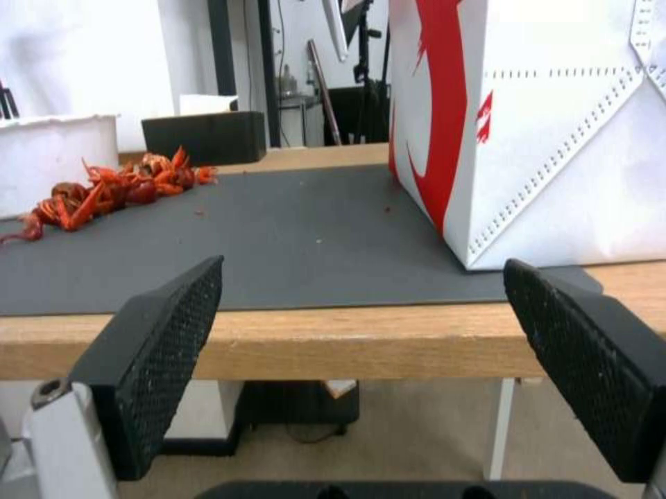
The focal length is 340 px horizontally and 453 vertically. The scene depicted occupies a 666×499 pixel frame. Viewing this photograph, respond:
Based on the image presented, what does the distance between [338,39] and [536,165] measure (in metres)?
1.160

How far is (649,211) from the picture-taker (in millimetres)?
236

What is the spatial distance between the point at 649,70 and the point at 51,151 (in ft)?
1.982

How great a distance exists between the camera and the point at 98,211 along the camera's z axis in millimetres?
418

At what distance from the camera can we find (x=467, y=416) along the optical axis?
1.216 meters

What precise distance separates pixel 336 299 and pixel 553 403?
4.482ft

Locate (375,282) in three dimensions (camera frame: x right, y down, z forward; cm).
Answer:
(2.9, 1.8, 23.9)

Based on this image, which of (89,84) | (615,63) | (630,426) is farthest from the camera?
(89,84)

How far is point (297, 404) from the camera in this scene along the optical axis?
119.7 centimetres

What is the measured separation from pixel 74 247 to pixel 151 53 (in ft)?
2.097

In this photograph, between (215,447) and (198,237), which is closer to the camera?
(198,237)

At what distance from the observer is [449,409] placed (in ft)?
4.075

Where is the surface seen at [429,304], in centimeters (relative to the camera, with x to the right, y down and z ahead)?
(6.0, 2.6, 21.1)

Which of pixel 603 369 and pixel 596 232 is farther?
pixel 596 232

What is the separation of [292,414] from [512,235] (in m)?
1.067

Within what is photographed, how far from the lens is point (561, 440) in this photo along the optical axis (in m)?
1.116

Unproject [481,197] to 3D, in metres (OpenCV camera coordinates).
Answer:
(0.098, -0.026, 0.223)

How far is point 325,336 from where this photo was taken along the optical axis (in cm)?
19.1

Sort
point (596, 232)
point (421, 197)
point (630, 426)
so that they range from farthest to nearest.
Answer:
point (421, 197) → point (596, 232) → point (630, 426)

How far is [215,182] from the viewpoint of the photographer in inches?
21.14

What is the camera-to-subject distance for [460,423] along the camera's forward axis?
119.5 cm

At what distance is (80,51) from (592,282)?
1078 mm

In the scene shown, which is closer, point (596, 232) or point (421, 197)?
point (596, 232)
